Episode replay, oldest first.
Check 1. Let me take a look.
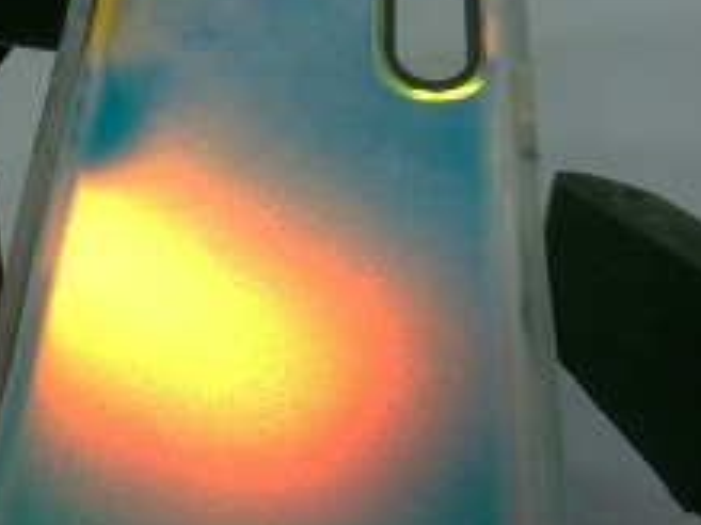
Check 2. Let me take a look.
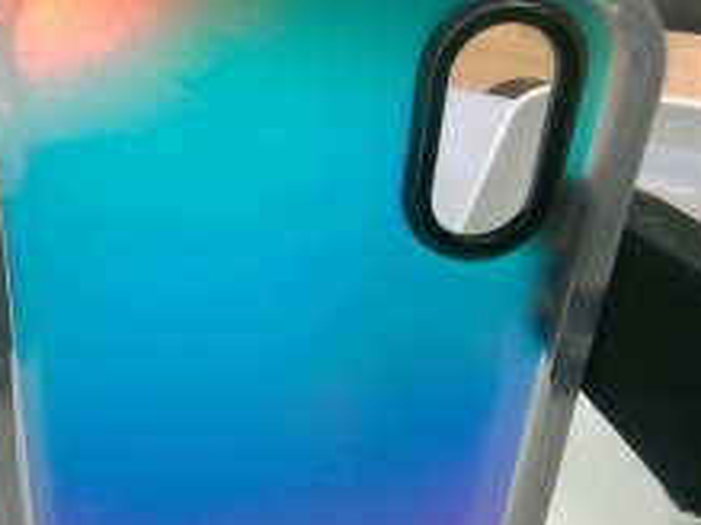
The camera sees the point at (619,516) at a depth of 28.0 centimetres.
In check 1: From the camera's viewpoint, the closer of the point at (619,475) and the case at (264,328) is the case at (264,328).
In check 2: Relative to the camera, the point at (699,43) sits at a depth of 45.4 centimetres.
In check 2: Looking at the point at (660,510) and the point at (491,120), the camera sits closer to the point at (660,510).
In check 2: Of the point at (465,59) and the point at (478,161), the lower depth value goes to the point at (478,161).
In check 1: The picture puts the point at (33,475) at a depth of 7.4 centimetres.
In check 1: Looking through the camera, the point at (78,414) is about 7.7 centimetres away.
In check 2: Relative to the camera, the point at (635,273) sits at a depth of 8.5 centimetres.
